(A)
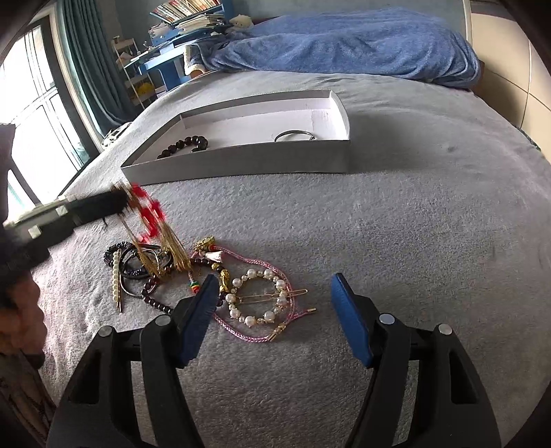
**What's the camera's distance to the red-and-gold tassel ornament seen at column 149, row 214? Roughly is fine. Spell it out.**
thirteen centimetres

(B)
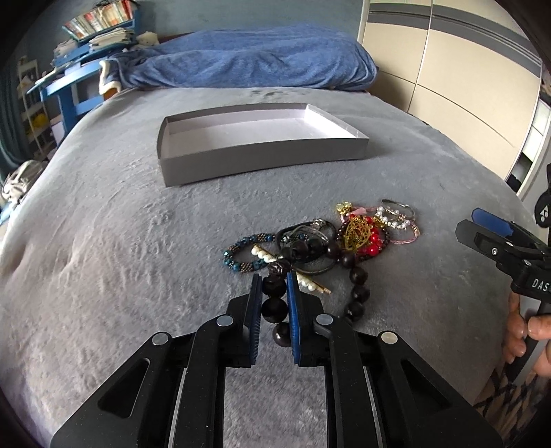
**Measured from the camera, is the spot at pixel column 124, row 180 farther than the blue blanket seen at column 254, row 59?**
no

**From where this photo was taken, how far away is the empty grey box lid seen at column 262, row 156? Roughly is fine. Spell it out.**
twenty-three centimetres

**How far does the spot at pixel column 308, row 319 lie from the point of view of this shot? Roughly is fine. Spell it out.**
eight centimetres

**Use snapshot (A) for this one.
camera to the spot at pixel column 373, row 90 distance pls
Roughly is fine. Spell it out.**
forty centimetres

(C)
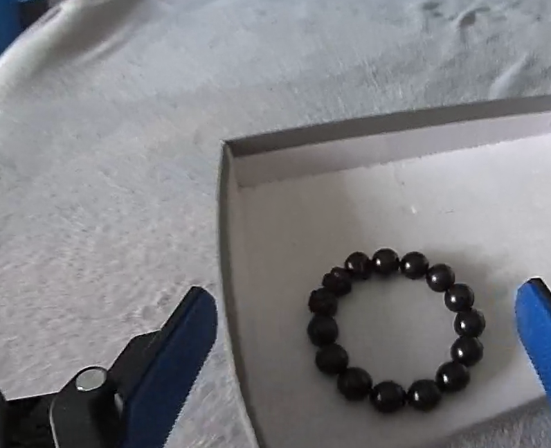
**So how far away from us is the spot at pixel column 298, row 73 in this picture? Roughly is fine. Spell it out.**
thirty-nine centimetres

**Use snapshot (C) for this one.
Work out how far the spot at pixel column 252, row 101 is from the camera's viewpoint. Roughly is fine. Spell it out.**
thirty-six centimetres

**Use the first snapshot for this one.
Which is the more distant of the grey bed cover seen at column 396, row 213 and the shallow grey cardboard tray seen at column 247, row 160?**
the shallow grey cardboard tray

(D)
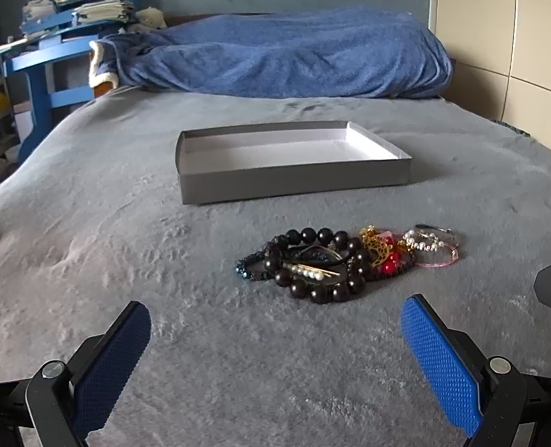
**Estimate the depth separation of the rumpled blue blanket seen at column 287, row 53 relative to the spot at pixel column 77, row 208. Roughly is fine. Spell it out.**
sixty-eight centimetres

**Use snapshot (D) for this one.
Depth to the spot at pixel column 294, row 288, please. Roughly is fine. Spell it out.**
twenty-two centimetres

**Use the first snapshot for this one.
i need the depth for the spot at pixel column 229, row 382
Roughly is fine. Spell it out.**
nine centimetres

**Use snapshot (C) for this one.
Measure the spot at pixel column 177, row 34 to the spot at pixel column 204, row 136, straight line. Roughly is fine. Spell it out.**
twenty-five centimetres

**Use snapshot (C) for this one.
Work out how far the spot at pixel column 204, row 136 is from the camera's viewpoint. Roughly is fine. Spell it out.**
thirty-three centimetres

